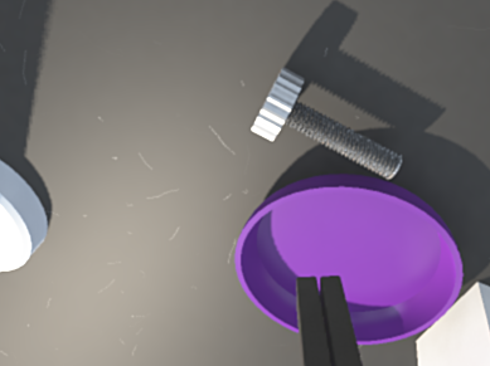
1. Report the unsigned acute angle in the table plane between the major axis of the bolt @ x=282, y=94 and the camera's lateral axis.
23 deg
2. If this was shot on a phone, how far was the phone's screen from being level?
38 deg
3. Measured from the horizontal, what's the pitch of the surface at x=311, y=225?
0 deg
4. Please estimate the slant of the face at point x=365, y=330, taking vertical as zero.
10 deg
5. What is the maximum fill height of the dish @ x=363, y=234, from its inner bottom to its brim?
0.02m
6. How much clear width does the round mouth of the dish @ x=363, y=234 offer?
0.11m
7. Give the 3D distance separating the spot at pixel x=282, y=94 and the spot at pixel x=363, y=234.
0.10m
